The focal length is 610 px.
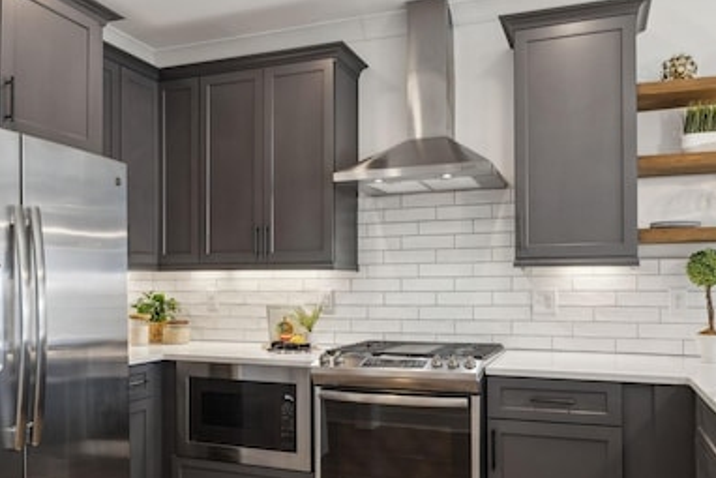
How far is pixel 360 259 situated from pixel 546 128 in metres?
1.24

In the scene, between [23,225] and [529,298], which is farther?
[529,298]

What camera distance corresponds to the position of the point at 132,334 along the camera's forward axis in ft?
11.6

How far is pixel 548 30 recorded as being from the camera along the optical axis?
281 centimetres

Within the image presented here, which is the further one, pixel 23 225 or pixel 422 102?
pixel 422 102

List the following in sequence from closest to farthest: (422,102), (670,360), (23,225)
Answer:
1. (23,225)
2. (670,360)
3. (422,102)

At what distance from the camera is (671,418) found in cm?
223

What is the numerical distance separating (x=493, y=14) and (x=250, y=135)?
4.71 ft

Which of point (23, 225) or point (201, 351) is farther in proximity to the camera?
point (201, 351)

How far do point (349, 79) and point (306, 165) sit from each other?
56 cm

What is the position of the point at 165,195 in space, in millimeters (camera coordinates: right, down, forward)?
(-1091, -237, 3640)

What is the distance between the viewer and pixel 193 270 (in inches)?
141

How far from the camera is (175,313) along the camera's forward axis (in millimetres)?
3856

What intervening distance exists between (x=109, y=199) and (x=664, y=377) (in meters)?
2.32

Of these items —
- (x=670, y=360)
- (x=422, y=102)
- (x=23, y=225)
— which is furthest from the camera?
(x=422, y=102)

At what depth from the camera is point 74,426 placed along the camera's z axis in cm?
240

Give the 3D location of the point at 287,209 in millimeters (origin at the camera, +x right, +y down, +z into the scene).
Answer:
(-364, -151, 3307)

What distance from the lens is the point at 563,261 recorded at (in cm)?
271

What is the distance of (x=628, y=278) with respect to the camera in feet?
9.47

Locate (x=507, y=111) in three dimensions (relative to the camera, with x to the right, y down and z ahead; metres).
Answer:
(0.79, -0.66, 3.23)

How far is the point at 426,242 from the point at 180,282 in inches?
63.1

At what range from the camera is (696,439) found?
215 cm

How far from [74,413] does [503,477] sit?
5.67 ft
